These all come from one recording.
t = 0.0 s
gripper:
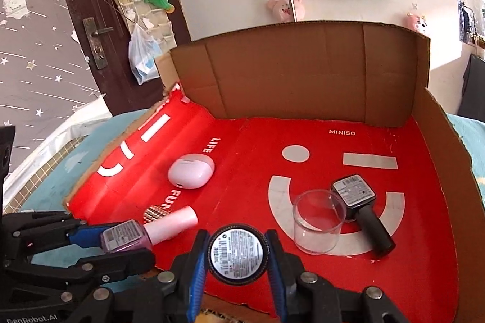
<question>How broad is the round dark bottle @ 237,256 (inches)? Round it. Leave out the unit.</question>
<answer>1</answer>
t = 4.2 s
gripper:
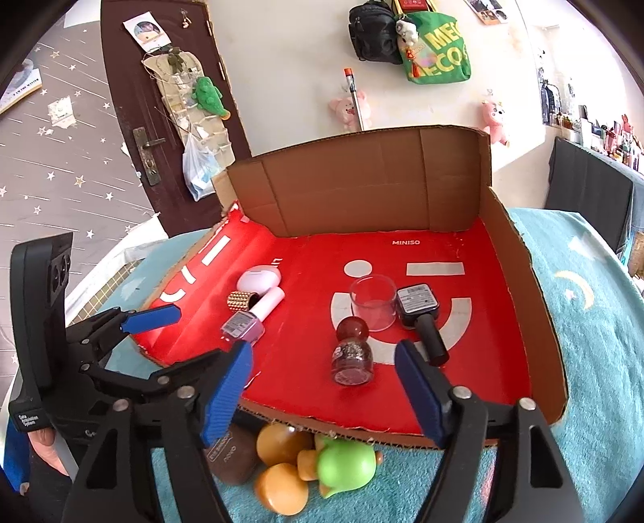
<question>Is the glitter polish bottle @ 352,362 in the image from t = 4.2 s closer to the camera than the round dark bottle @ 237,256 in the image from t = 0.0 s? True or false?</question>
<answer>false</answer>
